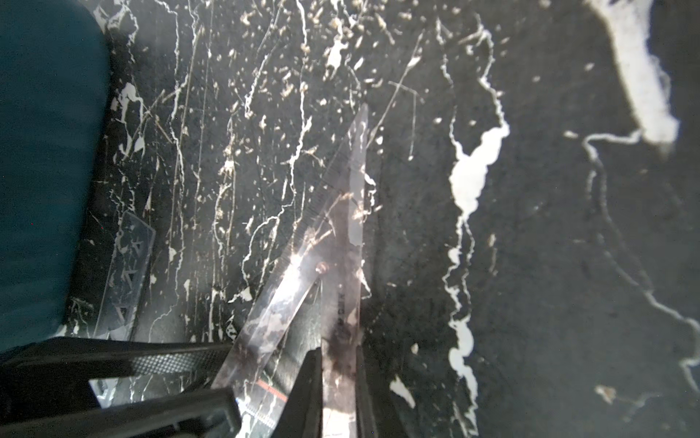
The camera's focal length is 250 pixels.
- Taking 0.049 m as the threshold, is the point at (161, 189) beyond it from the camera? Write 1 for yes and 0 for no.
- 1
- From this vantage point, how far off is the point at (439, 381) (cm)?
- 8.0 cm
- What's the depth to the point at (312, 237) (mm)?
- 93 mm
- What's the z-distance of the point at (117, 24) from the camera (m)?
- 0.129 m
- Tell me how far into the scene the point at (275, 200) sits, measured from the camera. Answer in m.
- 0.100 m
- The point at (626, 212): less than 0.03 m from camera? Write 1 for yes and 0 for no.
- 0
